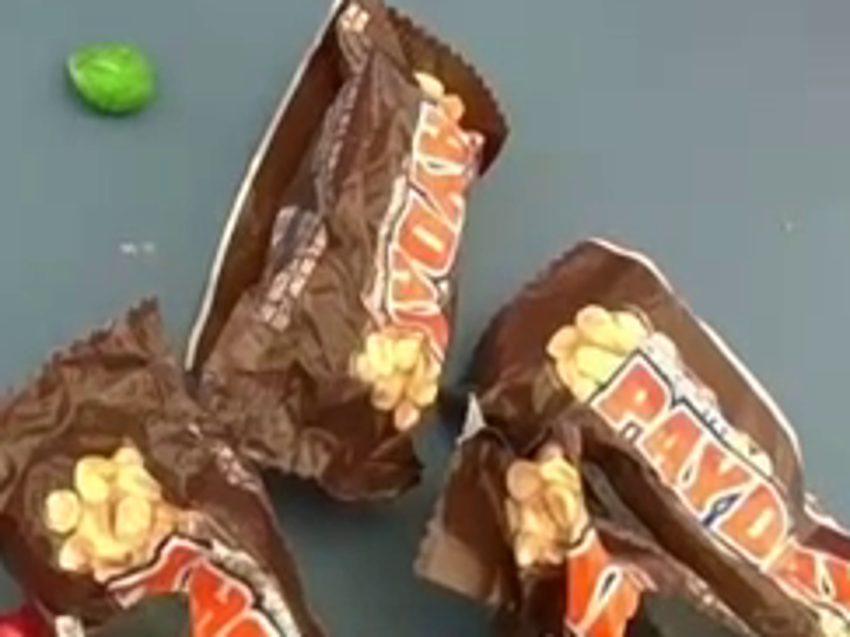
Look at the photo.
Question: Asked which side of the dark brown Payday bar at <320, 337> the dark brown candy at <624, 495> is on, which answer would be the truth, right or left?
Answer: right

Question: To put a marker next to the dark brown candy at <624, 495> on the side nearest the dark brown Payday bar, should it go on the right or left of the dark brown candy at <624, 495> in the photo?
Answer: left

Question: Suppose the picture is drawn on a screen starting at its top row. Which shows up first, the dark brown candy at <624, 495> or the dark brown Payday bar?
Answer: the dark brown Payday bar

